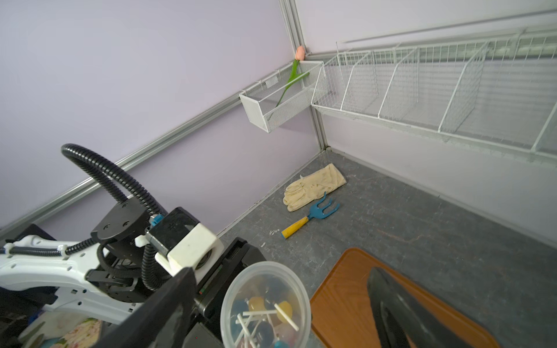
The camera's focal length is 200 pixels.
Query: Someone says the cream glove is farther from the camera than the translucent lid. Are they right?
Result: yes
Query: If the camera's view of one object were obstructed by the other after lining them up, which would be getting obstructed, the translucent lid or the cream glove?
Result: the cream glove
